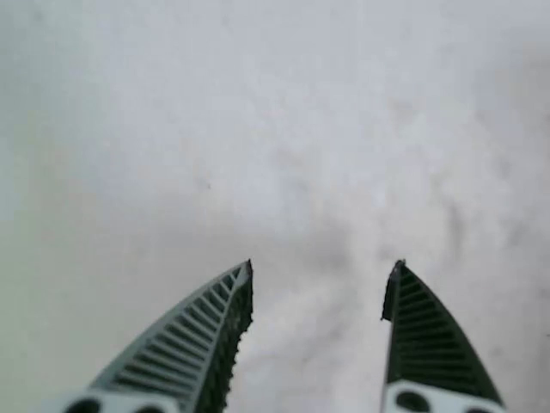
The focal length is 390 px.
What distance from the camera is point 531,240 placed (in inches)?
5.43

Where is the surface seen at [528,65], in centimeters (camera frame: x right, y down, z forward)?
(8.6, -4.8, 13.2)

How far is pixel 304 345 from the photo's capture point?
14.7 cm

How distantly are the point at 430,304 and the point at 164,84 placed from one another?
113 millimetres

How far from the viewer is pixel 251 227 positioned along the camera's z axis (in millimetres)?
144

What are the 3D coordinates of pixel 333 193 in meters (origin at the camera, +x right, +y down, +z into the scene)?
(0.021, -0.005, 0.141)

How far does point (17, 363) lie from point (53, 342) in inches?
0.75

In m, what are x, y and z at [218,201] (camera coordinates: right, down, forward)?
(-0.021, -0.002, 0.144)

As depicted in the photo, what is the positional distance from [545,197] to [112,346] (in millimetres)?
169

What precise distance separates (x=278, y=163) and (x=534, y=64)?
0.093 m

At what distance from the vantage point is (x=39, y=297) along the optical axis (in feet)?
0.499

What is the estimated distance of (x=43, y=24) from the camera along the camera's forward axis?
0.141m

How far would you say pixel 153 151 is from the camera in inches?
5.64

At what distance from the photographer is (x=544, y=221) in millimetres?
137

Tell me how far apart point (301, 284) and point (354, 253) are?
0.075 feet

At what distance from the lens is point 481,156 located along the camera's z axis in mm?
136

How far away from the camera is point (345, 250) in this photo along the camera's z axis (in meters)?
0.143

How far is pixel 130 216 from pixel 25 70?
66mm
